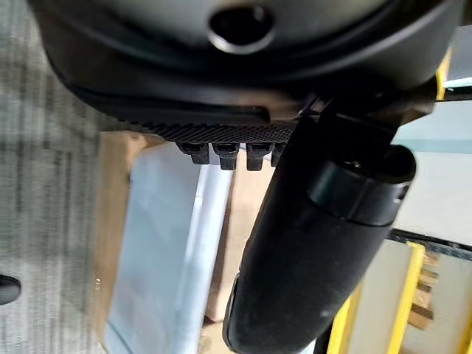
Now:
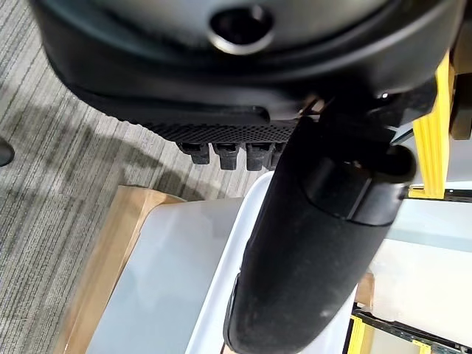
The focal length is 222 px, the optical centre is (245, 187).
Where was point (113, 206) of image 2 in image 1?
[103, 156]
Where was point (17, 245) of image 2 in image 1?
[24, 204]
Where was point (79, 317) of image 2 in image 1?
[101, 255]
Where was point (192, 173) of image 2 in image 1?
hidden
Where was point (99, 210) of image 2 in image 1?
[89, 160]
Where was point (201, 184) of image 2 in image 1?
hidden
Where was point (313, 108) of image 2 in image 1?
on the gripper
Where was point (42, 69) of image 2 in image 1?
out of view
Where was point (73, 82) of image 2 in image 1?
on the gripper
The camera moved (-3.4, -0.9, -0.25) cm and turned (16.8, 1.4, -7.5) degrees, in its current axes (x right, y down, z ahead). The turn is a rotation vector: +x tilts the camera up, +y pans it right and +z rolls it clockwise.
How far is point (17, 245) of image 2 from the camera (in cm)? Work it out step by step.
Match in image 1: (24, 204)
Lens distortion: small
Without the rotation = (24, 204) rotated by (-16.8, -1.4, 7.5) degrees = (-3, 241)
Parallax in x = -3 - 17 = -20 px
Pixels from centre = -3 - 245 = -248 px
Depth = (focal length * move right - pixels from centre * move ahead) / parallax = (222 * (-3.4) - (-248) * (-0.25)) / (-20) = (-754.8 - 62) / (-20) = -816.8 / (-20) = 40.8 cm
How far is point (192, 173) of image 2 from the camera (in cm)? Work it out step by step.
Match in image 1: hidden, so can't triangulate
Depth: about 66.7 cm
